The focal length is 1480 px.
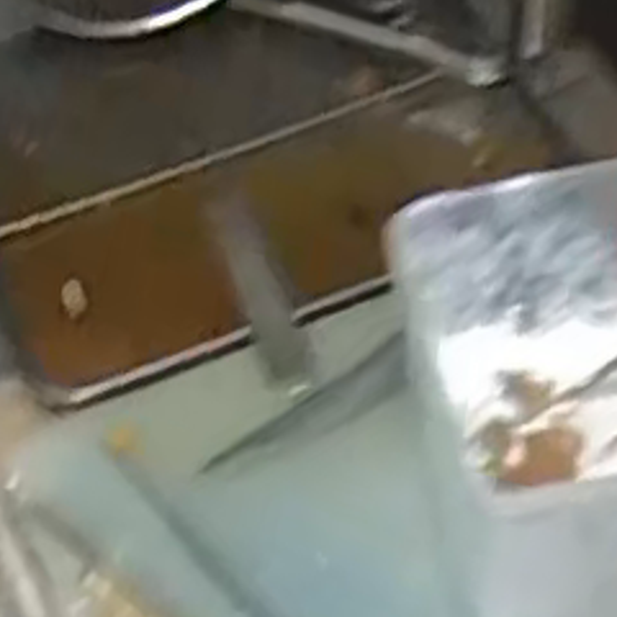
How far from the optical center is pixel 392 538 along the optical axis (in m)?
0.629

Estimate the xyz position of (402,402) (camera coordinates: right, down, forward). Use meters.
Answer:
(0.041, 0.041, 0.652)

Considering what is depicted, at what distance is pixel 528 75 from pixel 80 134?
0.842 feet

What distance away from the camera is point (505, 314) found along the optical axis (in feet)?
2.007

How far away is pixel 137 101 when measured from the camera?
0.842 metres

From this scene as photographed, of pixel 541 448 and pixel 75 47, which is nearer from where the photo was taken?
pixel 541 448

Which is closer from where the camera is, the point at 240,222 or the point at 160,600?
the point at 160,600

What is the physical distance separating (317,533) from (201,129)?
0.288 m

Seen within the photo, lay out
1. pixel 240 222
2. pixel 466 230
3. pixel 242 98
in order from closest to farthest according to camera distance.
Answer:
pixel 466 230
pixel 240 222
pixel 242 98

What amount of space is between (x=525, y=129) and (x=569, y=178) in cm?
20.7

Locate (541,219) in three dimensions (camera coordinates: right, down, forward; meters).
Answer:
(0.091, -0.035, 0.576)

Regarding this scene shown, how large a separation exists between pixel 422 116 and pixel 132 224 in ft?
0.565

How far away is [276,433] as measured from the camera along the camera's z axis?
660mm

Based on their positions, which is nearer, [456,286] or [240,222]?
[456,286]

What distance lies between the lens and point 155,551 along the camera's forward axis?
63.6 centimetres

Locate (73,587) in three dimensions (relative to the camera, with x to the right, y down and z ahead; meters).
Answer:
(-0.099, 0.117, 0.628)

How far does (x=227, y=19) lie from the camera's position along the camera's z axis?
827 millimetres

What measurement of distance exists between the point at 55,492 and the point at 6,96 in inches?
11.45

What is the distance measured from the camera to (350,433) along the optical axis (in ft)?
2.152

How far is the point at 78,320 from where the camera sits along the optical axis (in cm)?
71.7

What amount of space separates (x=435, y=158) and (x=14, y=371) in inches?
9.62

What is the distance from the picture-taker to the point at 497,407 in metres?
0.616

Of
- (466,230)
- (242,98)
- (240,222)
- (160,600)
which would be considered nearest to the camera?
(466,230)
